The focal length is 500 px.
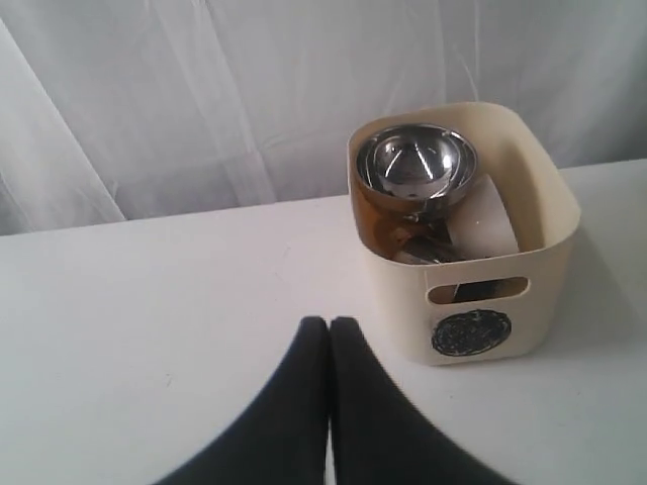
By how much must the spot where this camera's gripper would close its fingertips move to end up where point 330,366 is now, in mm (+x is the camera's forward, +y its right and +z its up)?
(-28, 0, 5)

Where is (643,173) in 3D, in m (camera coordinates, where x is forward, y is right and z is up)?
(0.627, 0.401, 0.059)

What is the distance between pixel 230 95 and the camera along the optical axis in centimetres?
68.6

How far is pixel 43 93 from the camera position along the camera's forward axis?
0.703 m

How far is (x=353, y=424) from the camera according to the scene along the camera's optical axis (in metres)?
0.073

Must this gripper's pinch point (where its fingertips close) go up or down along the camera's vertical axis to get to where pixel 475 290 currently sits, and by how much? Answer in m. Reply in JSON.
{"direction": "down", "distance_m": 0.026}

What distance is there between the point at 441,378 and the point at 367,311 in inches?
4.24

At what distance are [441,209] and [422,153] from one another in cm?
6.7

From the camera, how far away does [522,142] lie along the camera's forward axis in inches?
19.35

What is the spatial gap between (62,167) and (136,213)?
13.1cm

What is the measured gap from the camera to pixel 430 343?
0.433 metres

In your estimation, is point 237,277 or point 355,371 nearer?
point 355,371

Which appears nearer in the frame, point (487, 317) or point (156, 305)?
point (487, 317)

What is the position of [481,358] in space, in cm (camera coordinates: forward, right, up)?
(44.9, 14.3, -12.4)

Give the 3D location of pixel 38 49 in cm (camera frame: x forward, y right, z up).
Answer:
(66.2, -37.2, 22.5)

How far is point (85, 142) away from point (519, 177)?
610 mm

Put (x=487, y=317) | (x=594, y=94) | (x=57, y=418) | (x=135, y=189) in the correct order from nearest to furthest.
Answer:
(x=487, y=317) < (x=57, y=418) < (x=594, y=94) < (x=135, y=189)

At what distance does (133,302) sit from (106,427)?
16.6cm

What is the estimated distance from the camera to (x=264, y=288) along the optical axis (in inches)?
23.18

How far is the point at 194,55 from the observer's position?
65.2cm

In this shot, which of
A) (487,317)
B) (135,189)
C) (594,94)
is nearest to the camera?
(487,317)

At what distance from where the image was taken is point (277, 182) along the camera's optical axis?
2.551ft

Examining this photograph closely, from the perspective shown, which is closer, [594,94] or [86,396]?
[86,396]

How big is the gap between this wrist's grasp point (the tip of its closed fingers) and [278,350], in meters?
0.409

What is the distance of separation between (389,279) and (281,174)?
0.413 metres

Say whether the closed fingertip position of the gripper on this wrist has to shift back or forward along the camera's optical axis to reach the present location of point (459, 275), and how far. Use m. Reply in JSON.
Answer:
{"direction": "forward", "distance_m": 0.251}

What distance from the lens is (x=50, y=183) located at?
0.807 metres
